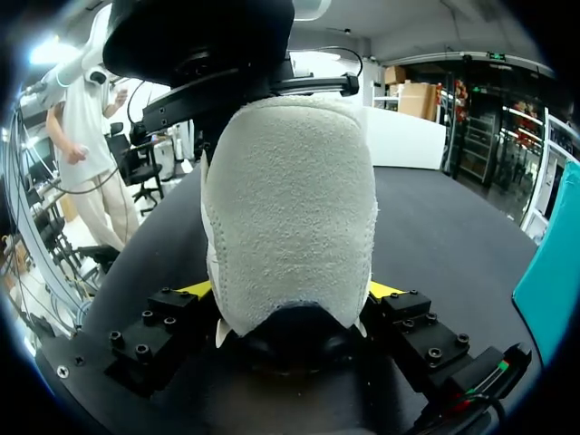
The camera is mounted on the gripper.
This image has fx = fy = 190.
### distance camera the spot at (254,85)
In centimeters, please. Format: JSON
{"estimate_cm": 8.1}

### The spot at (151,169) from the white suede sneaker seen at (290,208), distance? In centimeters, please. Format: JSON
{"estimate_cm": 230.3}

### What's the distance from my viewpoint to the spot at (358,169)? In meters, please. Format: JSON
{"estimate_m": 0.061}

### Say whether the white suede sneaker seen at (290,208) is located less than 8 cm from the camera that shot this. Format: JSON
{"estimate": true}

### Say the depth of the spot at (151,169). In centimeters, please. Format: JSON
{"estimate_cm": 168.7}

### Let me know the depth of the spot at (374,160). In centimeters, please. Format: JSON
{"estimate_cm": 42.2}

